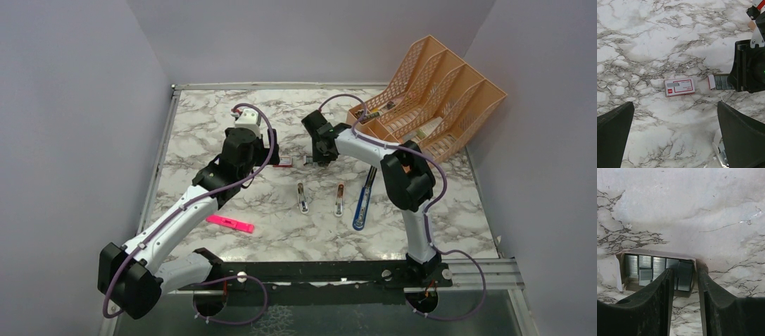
Query: Which way to the open cardboard tray at x=619, y=272 from the tool tip, left or right?
Result: left
Query: State the distance between the gripper fingertips and the staples at x=646, y=267. Measure in inches. Number only.
Result: 1.6
Query: How far away from the viewer does the open cardboard tray at x=619, y=272 sit (inches)? Number only.
Result: 5.9
